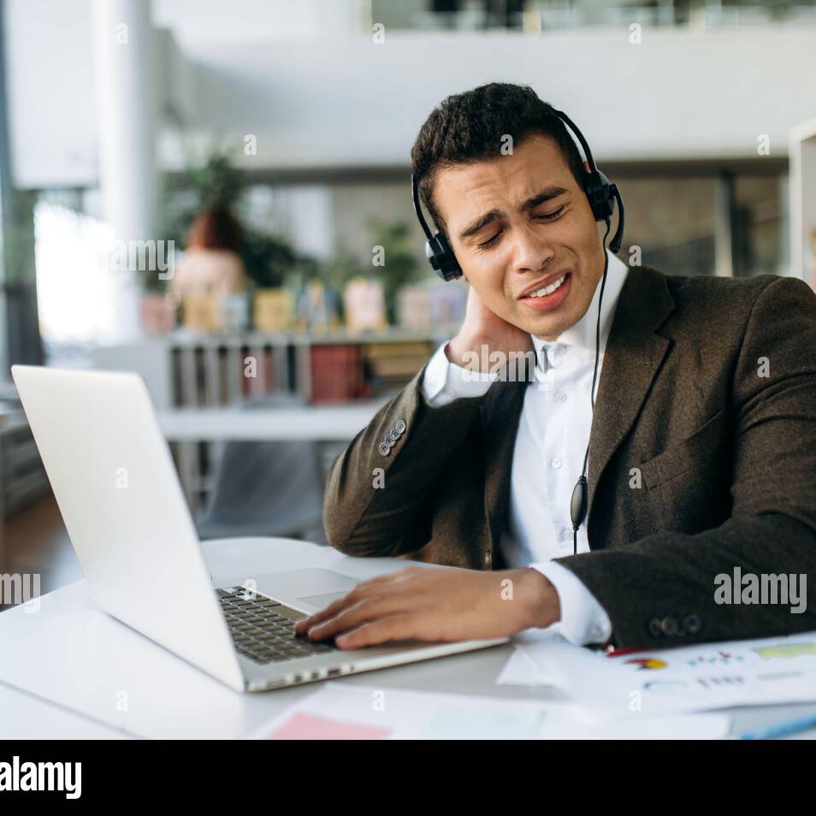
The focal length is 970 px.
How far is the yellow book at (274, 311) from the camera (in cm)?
516.0
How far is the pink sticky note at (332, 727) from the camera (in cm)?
81.2
